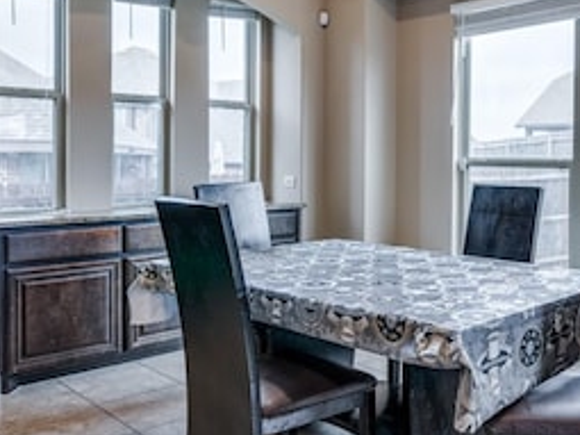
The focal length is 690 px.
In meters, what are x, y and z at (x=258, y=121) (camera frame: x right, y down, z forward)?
(-0.22, -0.73, 5.25)

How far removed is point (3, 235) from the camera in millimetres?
3872

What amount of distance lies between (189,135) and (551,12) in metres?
2.56

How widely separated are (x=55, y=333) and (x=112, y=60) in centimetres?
174

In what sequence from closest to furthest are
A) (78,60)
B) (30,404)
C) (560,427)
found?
(560,427)
(30,404)
(78,60)

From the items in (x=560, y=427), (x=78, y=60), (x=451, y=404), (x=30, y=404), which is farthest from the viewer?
(x=78, y=60)

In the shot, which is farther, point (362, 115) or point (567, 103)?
point (362, 115)

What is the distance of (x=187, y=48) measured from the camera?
15.9ft

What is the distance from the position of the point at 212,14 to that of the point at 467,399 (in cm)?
378

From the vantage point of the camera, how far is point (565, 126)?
12.8ft

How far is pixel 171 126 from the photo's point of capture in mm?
4863

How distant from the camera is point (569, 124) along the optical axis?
12.7 feet

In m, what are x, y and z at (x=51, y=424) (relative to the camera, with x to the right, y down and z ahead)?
(-1.07, 0.94, 3.49)

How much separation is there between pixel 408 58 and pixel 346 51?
0.44 metres

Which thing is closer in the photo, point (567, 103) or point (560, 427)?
point (560, 427)

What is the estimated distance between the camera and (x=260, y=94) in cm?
523

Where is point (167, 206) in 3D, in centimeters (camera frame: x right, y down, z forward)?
(-38, -4, 231)

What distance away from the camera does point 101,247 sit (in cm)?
417

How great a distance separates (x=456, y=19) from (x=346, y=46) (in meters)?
0.82

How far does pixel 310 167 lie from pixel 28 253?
1.95 meters

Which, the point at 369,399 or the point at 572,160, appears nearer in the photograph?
the point at 369,399

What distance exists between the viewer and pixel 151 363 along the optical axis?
14.4 ft

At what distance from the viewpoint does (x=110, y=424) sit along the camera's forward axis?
345 centimetres
